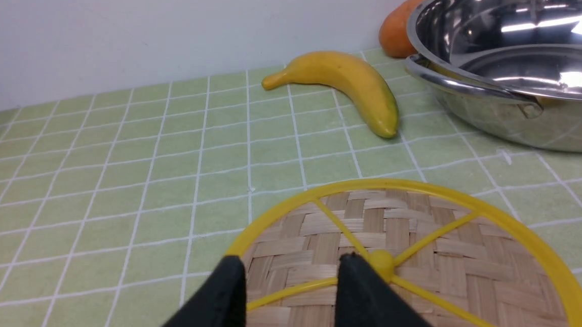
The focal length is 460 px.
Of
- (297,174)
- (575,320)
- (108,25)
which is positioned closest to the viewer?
(575,320)

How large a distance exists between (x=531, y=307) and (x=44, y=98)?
0.528 metres

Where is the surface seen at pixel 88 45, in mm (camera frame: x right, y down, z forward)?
(-223, -131, 506)

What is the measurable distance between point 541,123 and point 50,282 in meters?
0.374

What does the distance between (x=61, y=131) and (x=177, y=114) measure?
122 mm

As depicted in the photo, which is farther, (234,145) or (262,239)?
(234,145)

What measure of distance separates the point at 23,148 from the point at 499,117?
0.446 metres

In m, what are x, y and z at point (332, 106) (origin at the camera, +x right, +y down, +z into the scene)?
(0.042, -0.057, 0.462)

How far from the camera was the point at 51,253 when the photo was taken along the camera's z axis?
0.340 meters

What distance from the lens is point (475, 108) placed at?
1.224 feet

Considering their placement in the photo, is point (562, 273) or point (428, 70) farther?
point (428, 70)

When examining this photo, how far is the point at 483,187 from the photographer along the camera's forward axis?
34.6 cm

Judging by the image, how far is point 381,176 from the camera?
372 mm

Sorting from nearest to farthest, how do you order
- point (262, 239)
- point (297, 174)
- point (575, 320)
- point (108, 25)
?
point (575, 320), point (262, 239), point (297, 174), point (108, 25)

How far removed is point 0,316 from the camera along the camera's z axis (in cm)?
29.8

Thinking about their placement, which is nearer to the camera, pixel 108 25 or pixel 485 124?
pixel 485 124

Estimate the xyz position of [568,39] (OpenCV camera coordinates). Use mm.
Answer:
(284, -127, 479)

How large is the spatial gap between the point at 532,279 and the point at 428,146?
0.156 meters

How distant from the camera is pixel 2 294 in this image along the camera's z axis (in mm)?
313

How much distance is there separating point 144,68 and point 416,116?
313mm

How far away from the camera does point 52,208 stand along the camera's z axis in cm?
38.0

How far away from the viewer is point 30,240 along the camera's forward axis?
35.3cm

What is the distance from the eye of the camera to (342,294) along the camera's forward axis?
10.6 cm
